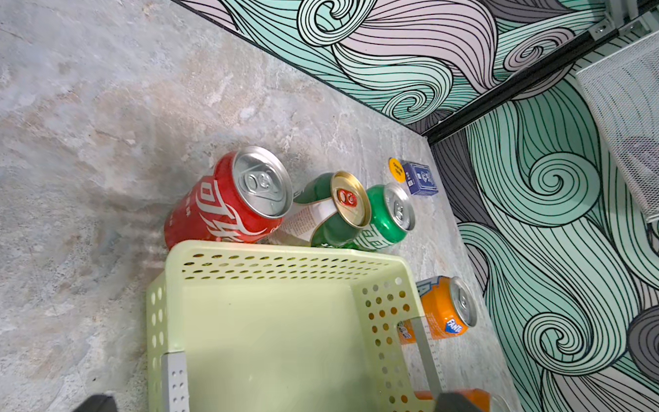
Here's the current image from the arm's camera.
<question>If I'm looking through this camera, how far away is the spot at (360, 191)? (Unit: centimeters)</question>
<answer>approximately 33.3 centimeters</answer>
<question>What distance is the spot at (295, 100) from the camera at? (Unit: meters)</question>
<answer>approximately 0.527 meters</answer>
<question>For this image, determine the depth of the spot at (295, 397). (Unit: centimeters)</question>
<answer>approximately 31.5 centimeters</answer>
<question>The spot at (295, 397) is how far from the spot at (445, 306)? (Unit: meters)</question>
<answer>approximately 0.186 meters</answer>
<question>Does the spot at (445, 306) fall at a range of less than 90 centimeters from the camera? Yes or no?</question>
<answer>yes</answer>
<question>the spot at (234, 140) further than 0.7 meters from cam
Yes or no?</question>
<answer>no</answer>
